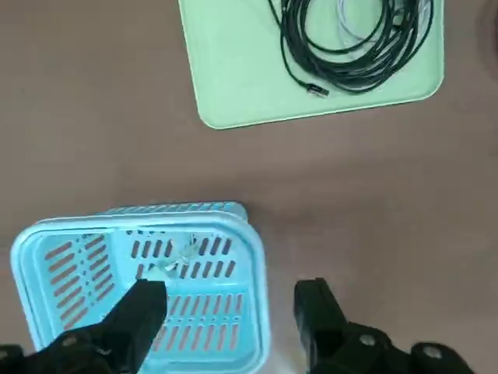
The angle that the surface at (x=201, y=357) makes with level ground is 87°.
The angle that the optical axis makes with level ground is 76°.
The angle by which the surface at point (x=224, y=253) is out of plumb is 87°.
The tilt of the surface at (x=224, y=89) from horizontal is 0°.
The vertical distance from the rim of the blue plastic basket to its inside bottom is 0.176 m.
